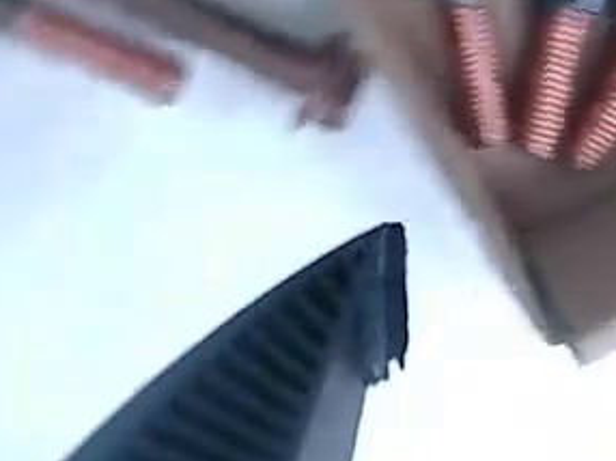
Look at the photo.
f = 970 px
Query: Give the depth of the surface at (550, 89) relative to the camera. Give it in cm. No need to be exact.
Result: Approximately 18 centimetres.
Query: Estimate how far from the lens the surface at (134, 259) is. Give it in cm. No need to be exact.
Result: Approximately 20 centimetres.
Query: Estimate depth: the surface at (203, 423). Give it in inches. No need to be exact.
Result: Approximately 4 inches.
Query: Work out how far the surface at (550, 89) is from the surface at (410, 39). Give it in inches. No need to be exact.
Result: Approximately 1 inch.
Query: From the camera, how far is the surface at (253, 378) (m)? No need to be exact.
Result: Approximately 0.11 metres.
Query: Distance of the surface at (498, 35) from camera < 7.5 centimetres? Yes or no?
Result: No.
